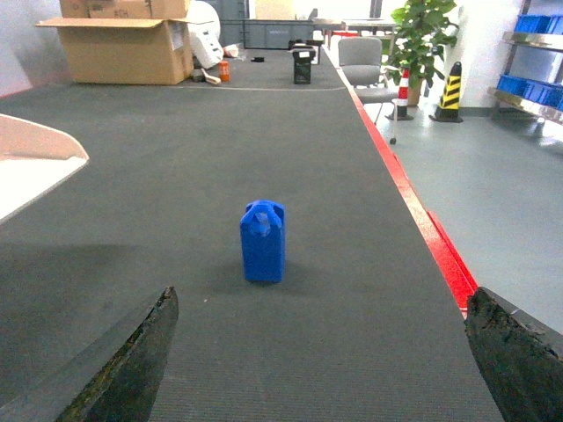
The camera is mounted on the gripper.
> Give the depth of pixel (487,377) relative to the camera.
[a] 0.02 m
[b] 0.17 m
[c] 0.05 m
[d] 0.09 m
d
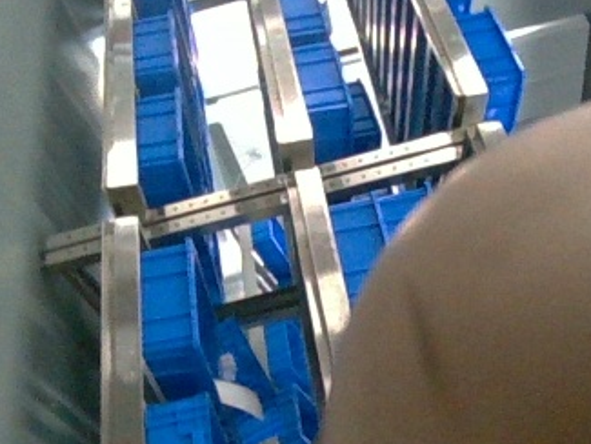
> Give the depth of pixel (515,315) relative to the camera.
[a] 0.10 m
[b] 0.07 m
b
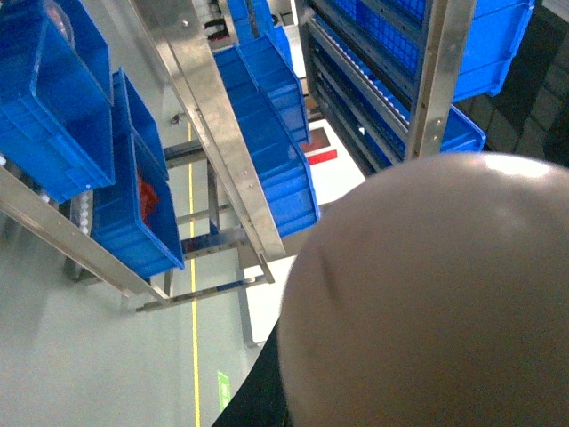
> Give the depth of pixel (303,195) relative to the camera.
[a] 1.13 m
[b] 0.54 m
a
